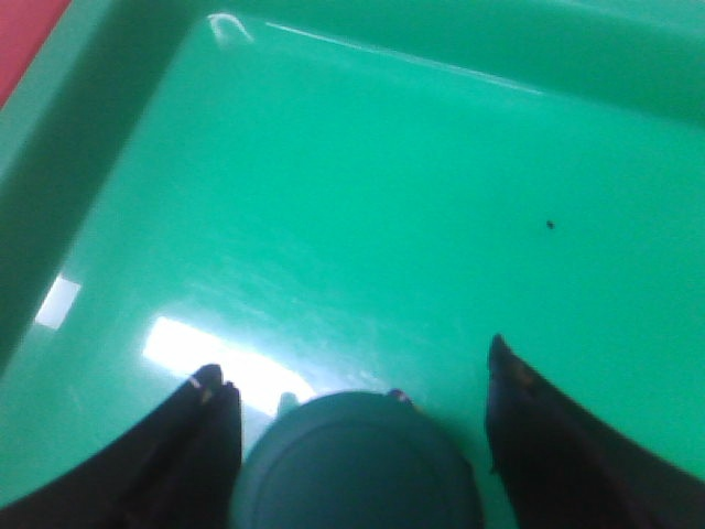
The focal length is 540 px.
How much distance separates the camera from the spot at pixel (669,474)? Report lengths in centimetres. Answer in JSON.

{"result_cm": 7.1}

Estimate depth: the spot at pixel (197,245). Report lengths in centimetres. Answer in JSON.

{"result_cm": 17.9}

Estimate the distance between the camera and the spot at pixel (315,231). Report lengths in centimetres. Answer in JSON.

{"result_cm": 17.8}

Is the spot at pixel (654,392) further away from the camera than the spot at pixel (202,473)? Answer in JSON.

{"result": true}

